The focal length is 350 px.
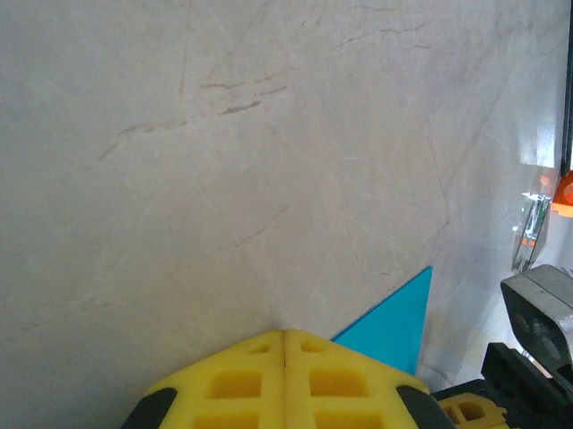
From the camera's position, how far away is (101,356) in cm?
6.0

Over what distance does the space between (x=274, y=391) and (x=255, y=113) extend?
5.3 centimetres

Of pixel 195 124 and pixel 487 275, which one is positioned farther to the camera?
pixel 487 275

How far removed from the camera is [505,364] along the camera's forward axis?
0.641 ft

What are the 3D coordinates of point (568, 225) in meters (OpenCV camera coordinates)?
(0.406, 0.016, 0.508)

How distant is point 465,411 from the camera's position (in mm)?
177

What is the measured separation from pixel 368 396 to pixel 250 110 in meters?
0.058

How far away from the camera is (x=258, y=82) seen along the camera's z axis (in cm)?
6.9

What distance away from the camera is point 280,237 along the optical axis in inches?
3.33

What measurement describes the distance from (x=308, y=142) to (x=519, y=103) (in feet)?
0.573

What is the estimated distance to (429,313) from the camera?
175 mm

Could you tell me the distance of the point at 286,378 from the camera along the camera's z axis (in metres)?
0.067

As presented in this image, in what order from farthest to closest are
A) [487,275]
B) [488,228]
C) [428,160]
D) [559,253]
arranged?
[559,253] > [487,275] > [488,228] > [428,160]

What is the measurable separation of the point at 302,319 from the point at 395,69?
77mm

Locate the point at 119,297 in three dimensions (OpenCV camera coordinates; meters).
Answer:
(-0.029, 0.014, 0.060)

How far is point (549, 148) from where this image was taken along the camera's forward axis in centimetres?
28.3

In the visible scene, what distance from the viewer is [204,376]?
2.66 inches

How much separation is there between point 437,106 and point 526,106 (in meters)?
0.122

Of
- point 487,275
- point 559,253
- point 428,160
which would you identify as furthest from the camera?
point 559,253

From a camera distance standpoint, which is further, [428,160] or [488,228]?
[488,228]

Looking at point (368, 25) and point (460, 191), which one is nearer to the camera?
point (368, 25)

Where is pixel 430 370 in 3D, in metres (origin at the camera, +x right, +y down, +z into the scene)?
(0.082, 0.089, 0.200)
